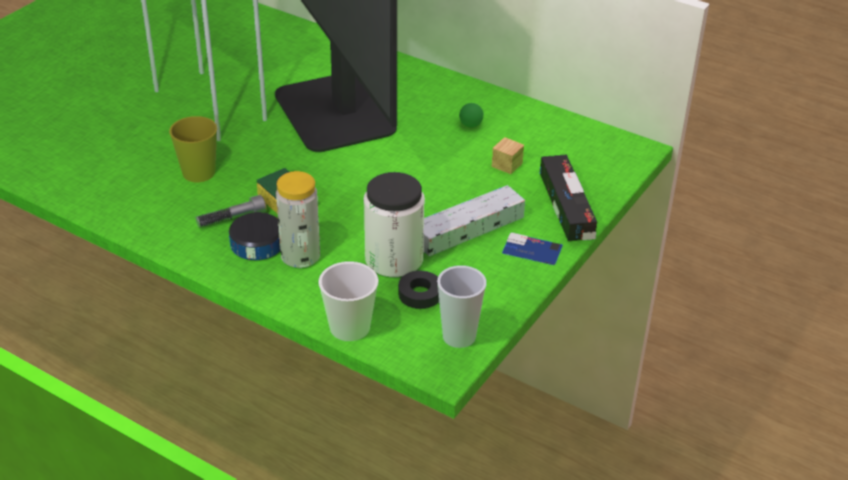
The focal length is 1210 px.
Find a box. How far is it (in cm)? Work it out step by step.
Location: (568, 198)
Endpoints: (552, 204), (583, 191)
Span in pixels = sqrt((583 - 552)**2 + (204 - 191)**2) = 34 px
Actual span ~ 5.5 cm
Distance = focal length * actual span / span in pixels = 1210 * 5.5 / 34 = 195.7 cm
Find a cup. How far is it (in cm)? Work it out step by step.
Location: (349, 312)
Endpoints: (348, 262), (348, 340)
Span in pixels = 340 - 262 = 78 px
Actual span ~ 11.1 cm
Distance = focal length * actual span / span in pixels = 1210 * 11.1 / 78 = 172.2 cm
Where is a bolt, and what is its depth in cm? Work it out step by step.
Location: (233, 211)
Endpoints: (196, 218), (264, 203)
Span in pixels = sqrt((264 - 196)**2 + (218 - 203)**2) = 70 px
Actual span ~ 11.0 cm
Distance = focal length * actual span / span in pixels = 1210 * 11.0 / 70 = 190.1 cm
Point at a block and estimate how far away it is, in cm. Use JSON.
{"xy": [507, 155], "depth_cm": 203.5}
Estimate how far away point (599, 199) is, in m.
2.003
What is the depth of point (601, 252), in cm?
235.2
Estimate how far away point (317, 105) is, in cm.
219.0
